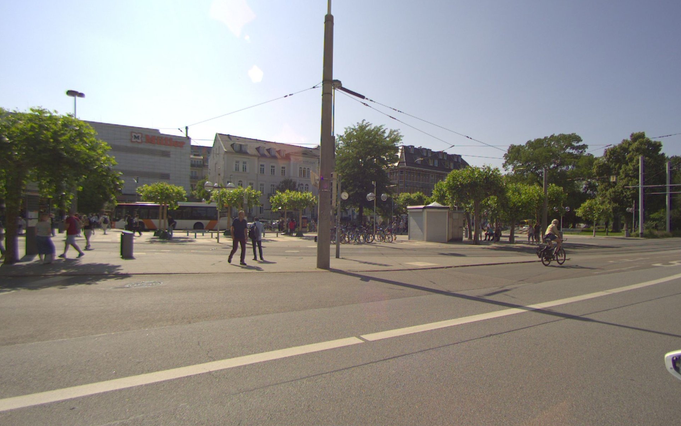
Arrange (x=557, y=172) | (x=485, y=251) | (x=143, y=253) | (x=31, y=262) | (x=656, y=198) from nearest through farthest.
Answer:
(x=31, y=262) → (x=143, y=253) → (x=485, y=251) → (x=656, y=198) → (x=557, y=172)

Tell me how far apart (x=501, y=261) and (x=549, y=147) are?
71.1 meters

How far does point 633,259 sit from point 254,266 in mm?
16861

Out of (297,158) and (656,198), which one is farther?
(297,158)

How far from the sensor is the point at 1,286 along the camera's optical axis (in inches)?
310

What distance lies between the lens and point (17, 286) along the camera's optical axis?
7816 millimetres

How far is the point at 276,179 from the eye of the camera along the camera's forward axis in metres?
74.3

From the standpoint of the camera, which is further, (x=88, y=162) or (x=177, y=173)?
(x=177, y=173)

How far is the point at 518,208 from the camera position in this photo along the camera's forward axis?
2826 centimetres

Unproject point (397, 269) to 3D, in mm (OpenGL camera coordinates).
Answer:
(1916, -1813, -11682)

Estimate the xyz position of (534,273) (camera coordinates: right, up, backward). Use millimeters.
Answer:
(6257, -1872, -11227)

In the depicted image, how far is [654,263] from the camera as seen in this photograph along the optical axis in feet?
45.9

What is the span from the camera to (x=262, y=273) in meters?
10.1

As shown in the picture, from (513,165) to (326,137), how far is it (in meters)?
74.8

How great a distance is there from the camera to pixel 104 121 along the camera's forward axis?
63.2m

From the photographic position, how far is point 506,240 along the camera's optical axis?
30084 mm

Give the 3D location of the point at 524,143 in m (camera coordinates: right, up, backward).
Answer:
(41.48, 14.90, -78.63)

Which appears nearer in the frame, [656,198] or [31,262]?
[31,262]

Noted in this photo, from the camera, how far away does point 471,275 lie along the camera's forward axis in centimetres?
1043

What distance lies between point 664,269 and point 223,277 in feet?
49.1

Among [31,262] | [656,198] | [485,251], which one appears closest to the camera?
[31,262]

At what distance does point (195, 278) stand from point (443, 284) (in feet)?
21.0

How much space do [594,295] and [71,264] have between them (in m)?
14.5
